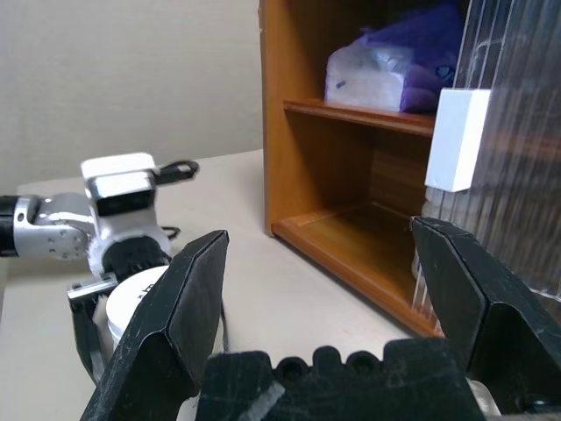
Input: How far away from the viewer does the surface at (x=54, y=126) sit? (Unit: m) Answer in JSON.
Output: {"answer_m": 0.865}
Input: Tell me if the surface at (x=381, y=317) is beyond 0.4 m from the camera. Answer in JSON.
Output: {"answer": false}
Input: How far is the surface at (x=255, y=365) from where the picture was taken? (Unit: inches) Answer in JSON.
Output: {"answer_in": 2.4}
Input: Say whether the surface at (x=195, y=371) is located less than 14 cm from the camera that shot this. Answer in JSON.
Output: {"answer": true}
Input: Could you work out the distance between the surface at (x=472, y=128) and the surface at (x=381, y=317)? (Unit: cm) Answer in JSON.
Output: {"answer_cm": 17.0}
